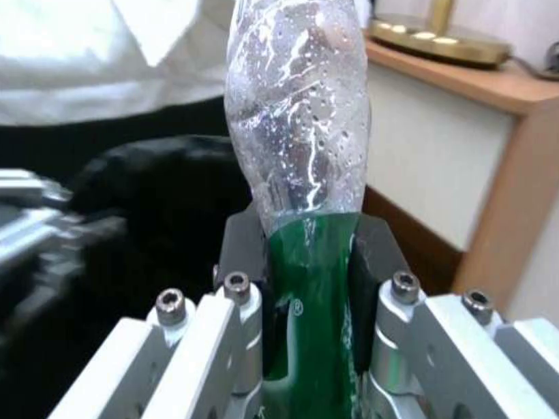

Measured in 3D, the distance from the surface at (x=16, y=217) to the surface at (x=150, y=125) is 424 mm.
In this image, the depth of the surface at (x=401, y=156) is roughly 513 mm.
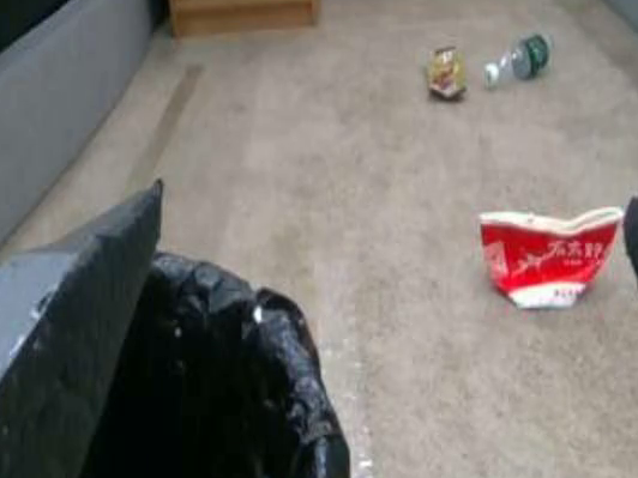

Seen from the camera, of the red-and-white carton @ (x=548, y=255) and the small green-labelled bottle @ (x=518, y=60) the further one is the small green-labelled bottle.
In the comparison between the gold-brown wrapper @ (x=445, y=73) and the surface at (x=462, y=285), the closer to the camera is the surface at (x=462, y=285).
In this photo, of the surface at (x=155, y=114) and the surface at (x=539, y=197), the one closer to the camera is the surface at (x=539, y=197).
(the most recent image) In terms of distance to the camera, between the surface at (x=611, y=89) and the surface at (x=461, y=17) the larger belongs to the surface at (x=461, y=17).
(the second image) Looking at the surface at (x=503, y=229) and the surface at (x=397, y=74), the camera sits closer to the surface at (x=503, y=229).
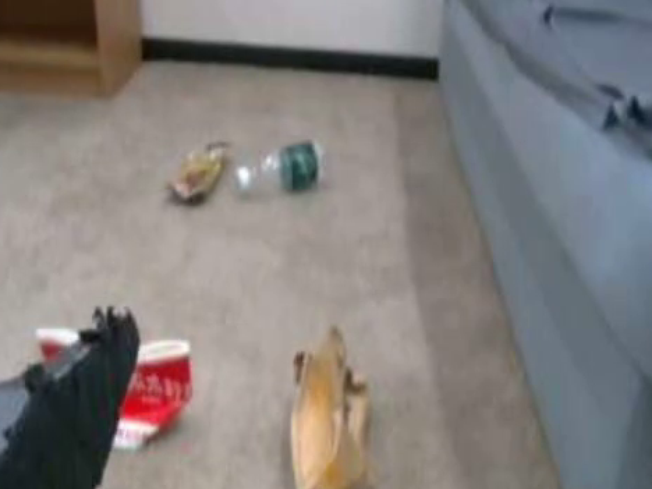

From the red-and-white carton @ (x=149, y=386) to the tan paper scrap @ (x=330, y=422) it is 198 mm.
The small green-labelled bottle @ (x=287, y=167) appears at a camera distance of 1252 mm.
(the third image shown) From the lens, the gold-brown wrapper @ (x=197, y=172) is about 1307 mm away.
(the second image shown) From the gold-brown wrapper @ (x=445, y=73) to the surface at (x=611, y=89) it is 336 mm.
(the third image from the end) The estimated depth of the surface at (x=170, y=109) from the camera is 588 mm.
